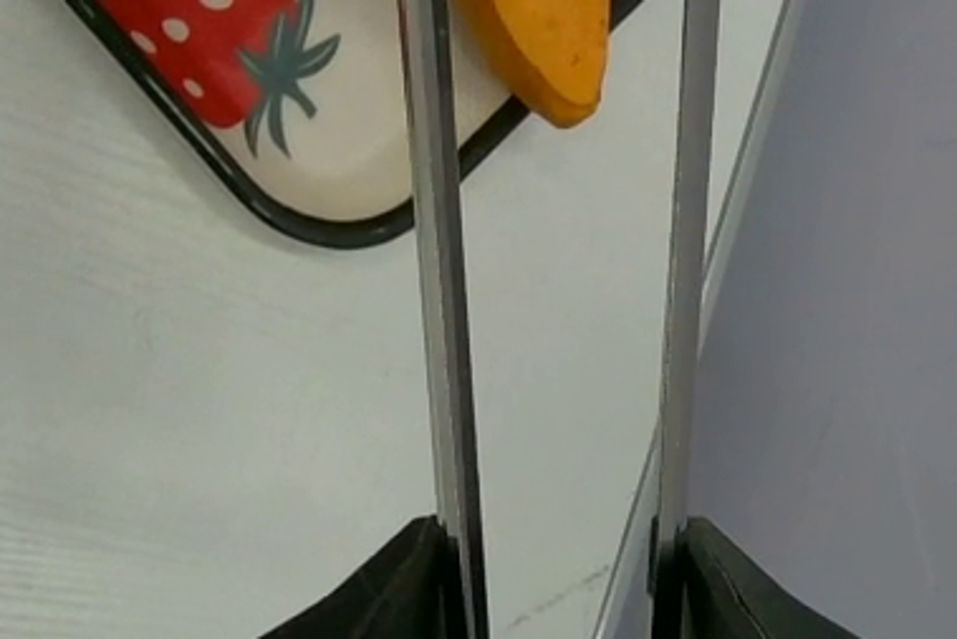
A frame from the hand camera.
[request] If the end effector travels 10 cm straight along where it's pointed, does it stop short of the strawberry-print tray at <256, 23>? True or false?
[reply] True
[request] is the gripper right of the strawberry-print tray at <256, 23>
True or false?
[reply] True
